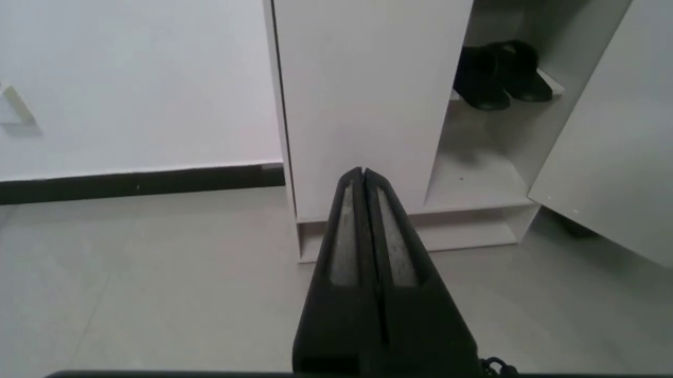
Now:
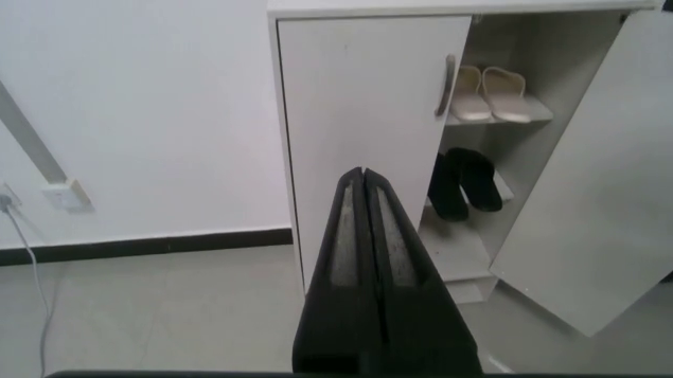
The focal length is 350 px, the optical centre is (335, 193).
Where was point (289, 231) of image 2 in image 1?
[281, 167]
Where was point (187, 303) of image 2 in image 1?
[154, 248]
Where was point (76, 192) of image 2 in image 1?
[13, 103]
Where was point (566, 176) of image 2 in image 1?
[654, 22]
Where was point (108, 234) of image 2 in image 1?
[62, 168]
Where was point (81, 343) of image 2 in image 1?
[19, 293]
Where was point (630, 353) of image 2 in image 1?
out of view
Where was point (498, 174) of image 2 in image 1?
[540, 70]
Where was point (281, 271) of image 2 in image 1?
[270, 213]
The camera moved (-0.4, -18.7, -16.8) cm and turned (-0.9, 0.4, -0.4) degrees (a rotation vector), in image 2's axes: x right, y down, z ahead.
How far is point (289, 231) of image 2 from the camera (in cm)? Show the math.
Match in image 1: (281, 167)
Lens distortion: small
Corrected for the turn = (281, 167) rotated by (0.9, -0.4, 0.4) degrees = (279, 161)
Disparity in y = 161 - 231 = -70 px
Pixels from centre = 161 - 193 = -32 px
Depth = (focal length · move down - pixels from centre · move ahead) / disparity = (350 · (-18.7) - (-32) · (-16.8)) / (-70) = (-6545 - 537.6) / (-70) = -7082.6 / (-70) = 101.2 cm
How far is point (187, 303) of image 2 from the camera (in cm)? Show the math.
Match in image 1: (154, 248)
Lens distortion: small
Corrected for the turn = (154, 248) rotated by (0.9, -0.4, 0.4) degrees = (151, 241)
Disparity in y = 241 - 303 = -62 px
Pixels from centre = 241 - 193 = 48 px
Depth = (focal length · move down - pixels from centre · move ahead) / disparity = (350 · (-18.7) - 48 · (-16.8)) / (-62) = (-6545 - (-806.4)) / (-62) = -5738.6 / (-62) = 92.6 cm
